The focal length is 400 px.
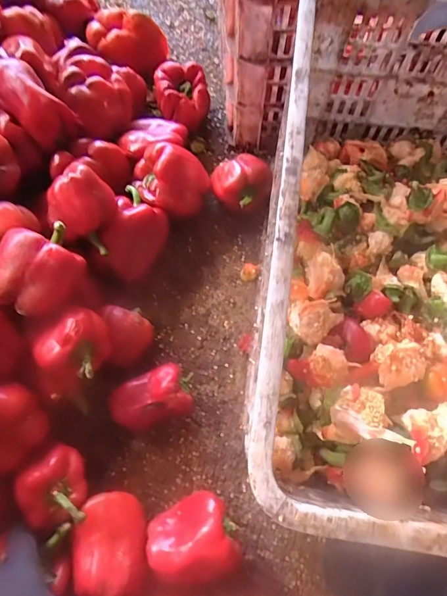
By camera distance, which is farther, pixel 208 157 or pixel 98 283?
pixel 208 157

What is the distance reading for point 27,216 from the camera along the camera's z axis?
0.50m

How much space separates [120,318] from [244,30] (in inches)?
15.18

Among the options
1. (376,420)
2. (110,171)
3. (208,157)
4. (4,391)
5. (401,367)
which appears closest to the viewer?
(376,420)

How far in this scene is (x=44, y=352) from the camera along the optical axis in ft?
1.47

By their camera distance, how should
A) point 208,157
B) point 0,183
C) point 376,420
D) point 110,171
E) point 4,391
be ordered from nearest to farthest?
point 376,420 → point 4,391 → point 0,183 → point 110,171 → point 208,157

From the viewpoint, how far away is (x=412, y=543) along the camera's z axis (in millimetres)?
249

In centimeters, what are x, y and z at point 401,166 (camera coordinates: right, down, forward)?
(23.9, -17.5, 53.8)

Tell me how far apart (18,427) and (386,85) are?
59.3 centimetres

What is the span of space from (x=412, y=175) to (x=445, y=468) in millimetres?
367

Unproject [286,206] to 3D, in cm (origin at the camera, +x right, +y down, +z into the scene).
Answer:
(5.2, -7.5, 33.2)

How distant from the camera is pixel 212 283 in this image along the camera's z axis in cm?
60.8

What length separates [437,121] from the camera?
0.55 m

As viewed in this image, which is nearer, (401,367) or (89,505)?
(401,367)

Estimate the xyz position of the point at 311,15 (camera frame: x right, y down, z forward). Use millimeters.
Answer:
(88, -282, 402)

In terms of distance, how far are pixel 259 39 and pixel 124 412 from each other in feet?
1.64

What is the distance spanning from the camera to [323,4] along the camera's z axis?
437 mm

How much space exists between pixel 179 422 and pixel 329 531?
1.033ft

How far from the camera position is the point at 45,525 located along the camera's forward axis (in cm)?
43.1

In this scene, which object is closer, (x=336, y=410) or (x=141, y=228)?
(x=336, y=410)

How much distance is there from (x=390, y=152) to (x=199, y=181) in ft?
0.87

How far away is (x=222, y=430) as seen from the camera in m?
0.54

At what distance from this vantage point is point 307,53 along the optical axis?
0.38 metres
